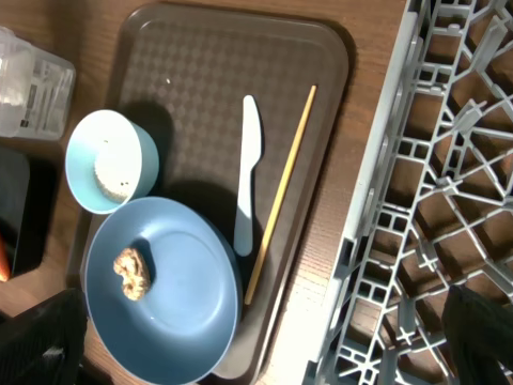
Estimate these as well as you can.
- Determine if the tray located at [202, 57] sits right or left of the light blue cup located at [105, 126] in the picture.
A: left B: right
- B: right
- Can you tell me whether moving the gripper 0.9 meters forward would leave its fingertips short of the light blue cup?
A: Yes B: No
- B: No
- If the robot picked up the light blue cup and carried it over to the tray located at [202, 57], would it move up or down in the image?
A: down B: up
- B: up
